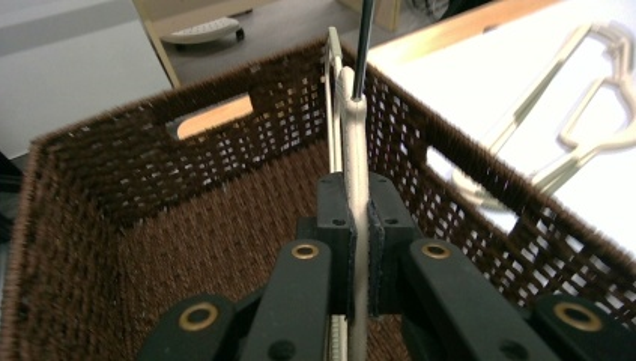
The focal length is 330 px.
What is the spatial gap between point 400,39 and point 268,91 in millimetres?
350

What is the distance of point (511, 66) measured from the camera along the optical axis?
0.455 m

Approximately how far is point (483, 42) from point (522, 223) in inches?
16.15

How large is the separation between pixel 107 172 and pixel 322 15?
75.72 inches

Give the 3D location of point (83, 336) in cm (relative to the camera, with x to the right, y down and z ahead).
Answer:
(-14.4, 9.5, 19.8)

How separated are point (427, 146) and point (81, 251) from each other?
262 mm

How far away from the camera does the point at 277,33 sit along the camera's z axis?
1.826 metres

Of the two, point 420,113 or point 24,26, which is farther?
point 24,26

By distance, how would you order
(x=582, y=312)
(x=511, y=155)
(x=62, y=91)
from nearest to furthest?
(x=582, y=312) → (x=511, y=155) → (x=62, y=91)

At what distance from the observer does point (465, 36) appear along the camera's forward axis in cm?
55.0

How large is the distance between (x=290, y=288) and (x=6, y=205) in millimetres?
1388

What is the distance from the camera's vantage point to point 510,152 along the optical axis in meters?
0.354

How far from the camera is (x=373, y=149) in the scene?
0.313 metres

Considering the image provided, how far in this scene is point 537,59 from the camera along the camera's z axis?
461 mm

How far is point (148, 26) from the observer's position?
1.179m

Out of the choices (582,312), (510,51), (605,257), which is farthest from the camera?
(510,51)

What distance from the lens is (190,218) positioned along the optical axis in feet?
1.058

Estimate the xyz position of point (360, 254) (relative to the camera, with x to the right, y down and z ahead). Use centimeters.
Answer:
(1.1, 2.0, 8.6)

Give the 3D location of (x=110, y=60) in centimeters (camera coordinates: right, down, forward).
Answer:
(-74.7, -43.1, 116.5)

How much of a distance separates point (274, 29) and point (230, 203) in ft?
5.837

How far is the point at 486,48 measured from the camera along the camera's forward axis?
48.7 cm

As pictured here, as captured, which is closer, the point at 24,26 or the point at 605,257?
the point at 605,257

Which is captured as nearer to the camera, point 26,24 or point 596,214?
point 596,214
